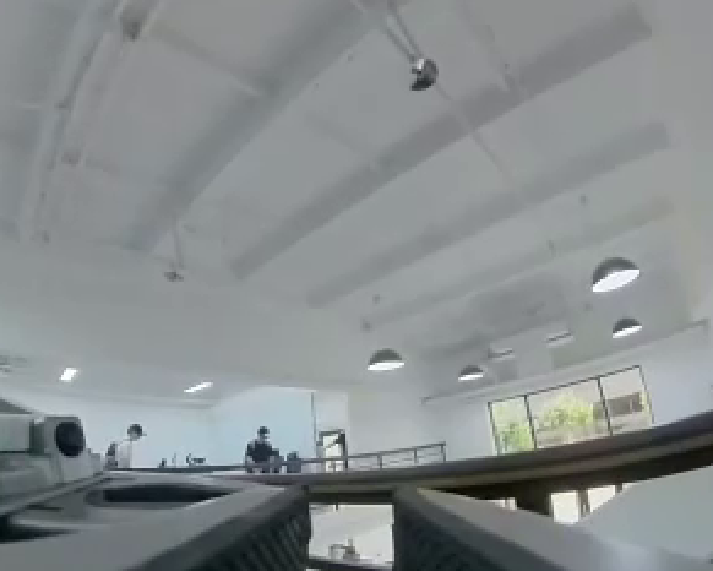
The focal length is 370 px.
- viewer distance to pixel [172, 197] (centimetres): 368
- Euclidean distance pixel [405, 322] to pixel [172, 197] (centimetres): 430
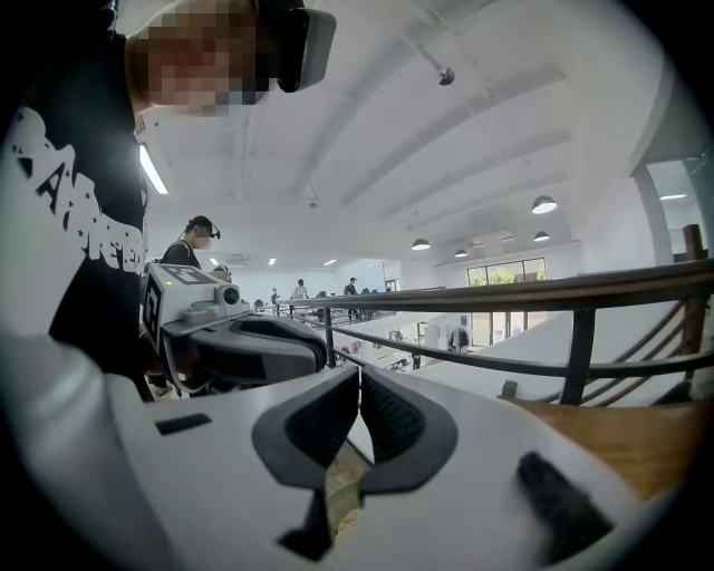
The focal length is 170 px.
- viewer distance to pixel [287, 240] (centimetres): 426
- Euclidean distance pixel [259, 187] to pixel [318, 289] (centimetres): 402
